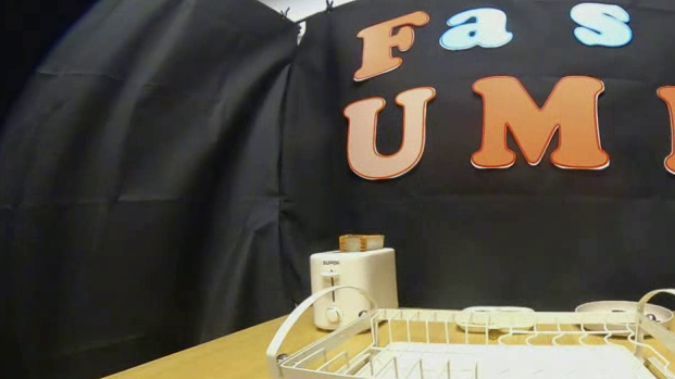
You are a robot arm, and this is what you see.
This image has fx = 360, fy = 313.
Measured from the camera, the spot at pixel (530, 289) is 72.7cm away.
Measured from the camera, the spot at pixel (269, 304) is 107.1cm away.
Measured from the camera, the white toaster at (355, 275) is 61.7cm away.
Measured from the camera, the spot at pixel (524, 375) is 30.4cm away.
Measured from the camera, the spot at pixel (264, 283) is 108.6cm away.
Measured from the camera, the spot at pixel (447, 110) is 94.1cm away.
